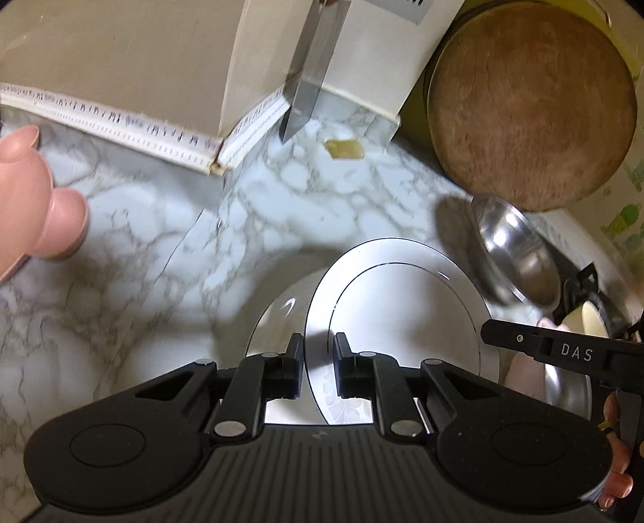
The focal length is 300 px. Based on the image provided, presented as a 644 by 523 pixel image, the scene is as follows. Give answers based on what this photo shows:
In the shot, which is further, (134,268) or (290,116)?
(290,116)

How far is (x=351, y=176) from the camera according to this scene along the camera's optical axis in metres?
0.362

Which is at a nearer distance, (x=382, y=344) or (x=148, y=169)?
(x=382, y=344)

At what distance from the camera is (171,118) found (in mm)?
203

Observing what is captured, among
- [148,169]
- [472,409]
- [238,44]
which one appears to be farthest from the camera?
[148,169]

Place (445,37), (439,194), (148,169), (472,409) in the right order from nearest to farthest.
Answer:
(472,409) → (148,169) → (445,37) → (439,194)

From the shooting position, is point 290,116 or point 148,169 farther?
point 290,116

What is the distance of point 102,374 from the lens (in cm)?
16.4

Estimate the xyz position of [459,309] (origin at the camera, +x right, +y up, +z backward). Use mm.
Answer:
(102, -30, -200)

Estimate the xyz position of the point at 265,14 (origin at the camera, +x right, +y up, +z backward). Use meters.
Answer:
(-0.037, 0.175, -0.151)

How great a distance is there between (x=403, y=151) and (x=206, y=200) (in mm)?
332

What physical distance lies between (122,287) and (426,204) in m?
0.367

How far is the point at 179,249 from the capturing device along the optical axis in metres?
0.237

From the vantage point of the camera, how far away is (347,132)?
1.347 feet

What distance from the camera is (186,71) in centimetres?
16.7

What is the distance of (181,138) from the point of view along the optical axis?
0.709 ft

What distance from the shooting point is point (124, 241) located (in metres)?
0.221

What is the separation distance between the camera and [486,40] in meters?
0.239

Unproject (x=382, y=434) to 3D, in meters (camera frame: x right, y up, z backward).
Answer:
(0.014, -0.037, -0.059)

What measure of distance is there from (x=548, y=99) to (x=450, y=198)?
0.736 feet

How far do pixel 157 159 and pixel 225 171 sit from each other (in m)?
0.066

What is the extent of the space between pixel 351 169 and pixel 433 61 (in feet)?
0.611

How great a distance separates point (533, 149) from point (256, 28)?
0.411 meters
